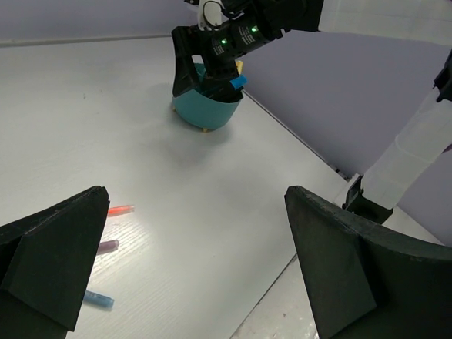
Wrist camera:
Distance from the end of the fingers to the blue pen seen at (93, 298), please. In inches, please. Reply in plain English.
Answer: Straight-line range from the fingertips to the blue pen seen at (93, 298): 11.8in.
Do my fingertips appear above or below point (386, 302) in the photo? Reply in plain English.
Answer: The fingertips appear above point (386, 302) in the photo.
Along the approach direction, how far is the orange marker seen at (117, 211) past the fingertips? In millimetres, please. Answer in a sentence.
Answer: In the pointing direction, the distance still to close between the jaws and the orange marker seen at (117, 211) is 149mm.
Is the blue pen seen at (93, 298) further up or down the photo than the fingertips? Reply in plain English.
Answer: The blue pen seen at (93, 298) is further down in the photo.
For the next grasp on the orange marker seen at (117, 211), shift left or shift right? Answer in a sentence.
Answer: In this image, the orange marker seen at (117, 211) sits on the gripper's left.
